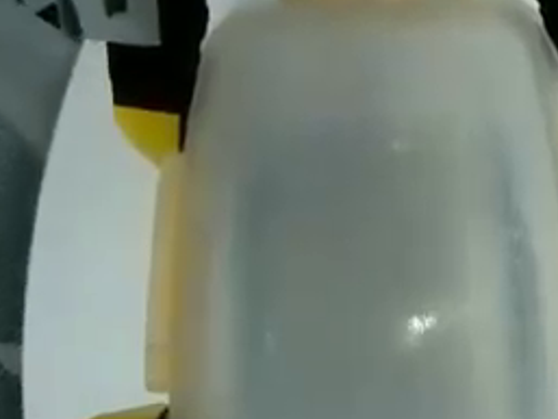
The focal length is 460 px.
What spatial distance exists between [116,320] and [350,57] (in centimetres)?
15.0

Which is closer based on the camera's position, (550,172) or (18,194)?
(550,172)

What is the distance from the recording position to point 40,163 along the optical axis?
24.8cm

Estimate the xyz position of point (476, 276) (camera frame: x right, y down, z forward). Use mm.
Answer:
(54, 19, 118)

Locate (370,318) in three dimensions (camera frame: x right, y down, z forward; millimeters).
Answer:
(24, 30, 122)

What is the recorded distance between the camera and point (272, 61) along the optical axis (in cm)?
14.6

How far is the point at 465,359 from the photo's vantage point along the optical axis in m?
0.112

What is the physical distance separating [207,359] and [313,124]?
0.076m

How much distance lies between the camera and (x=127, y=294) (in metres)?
0.199

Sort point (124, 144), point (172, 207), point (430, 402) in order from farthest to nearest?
point (124, 144)
point (172, 207)
point (430, 402)

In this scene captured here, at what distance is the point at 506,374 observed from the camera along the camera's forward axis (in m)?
0.108

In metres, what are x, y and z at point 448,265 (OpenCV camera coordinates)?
(0.047, 0.016, 0.121)

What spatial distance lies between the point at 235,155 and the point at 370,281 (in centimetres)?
5.5

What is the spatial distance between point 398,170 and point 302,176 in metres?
0.028

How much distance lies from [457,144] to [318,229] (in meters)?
0.049

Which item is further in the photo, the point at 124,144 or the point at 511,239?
the point at 124,144

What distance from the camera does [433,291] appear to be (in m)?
0.120

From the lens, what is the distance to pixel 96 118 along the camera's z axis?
9.30 inches

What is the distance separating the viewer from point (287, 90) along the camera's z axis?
144mm

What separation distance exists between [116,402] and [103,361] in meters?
0.019

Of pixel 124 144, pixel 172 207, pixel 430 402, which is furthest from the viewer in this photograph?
pixel 124 144

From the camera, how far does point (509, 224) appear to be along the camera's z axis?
120 mm

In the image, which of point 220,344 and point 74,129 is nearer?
point 220,344
